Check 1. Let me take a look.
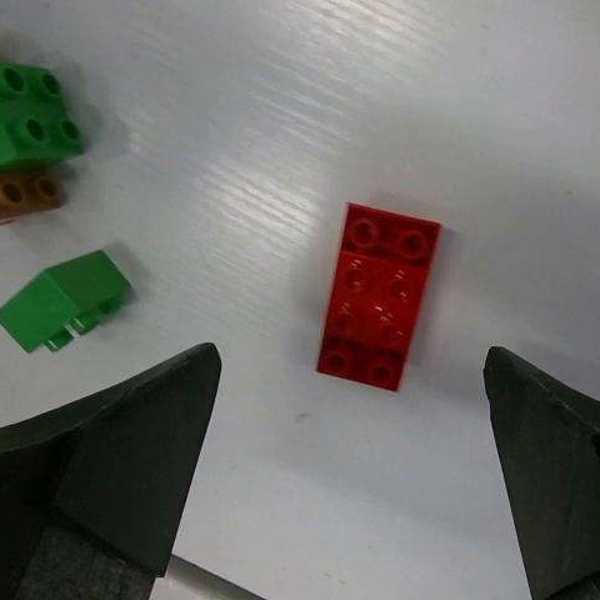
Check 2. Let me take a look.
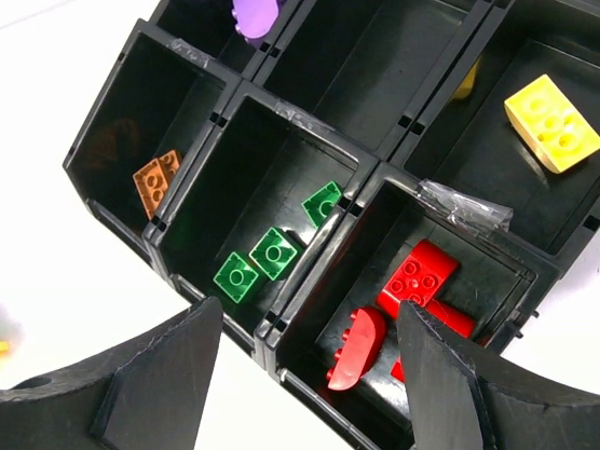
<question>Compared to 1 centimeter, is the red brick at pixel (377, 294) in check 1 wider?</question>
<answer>Yes.</answer>
